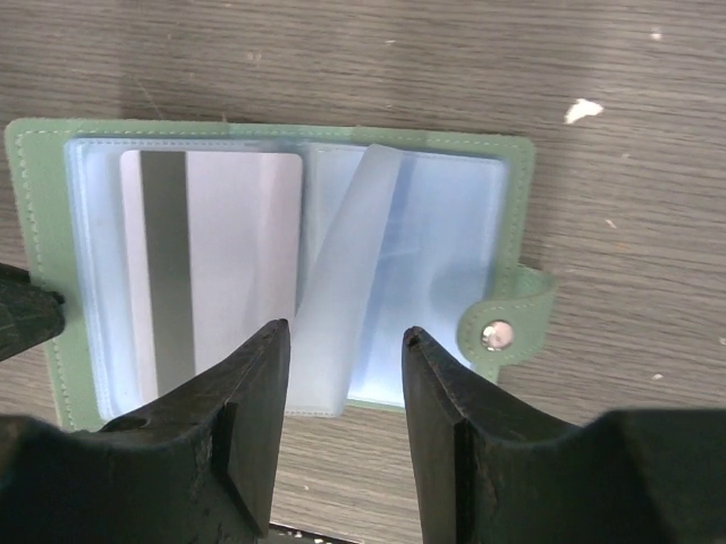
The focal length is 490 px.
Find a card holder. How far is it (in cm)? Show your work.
Pixel: (210, 227)
Edge pixels: (33, 275), (519, 250)
Apparent size = sqrt((519 - 33)^2 + (275 - 250)^2) = 487 px
Physical size ≈ 15.0 cm
Depth = focal length * physical size / apparent size = 490 * 15.0 / 487 = 15.1 cm
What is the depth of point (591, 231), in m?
0.16
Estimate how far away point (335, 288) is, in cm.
16.6
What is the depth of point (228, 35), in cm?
16.0
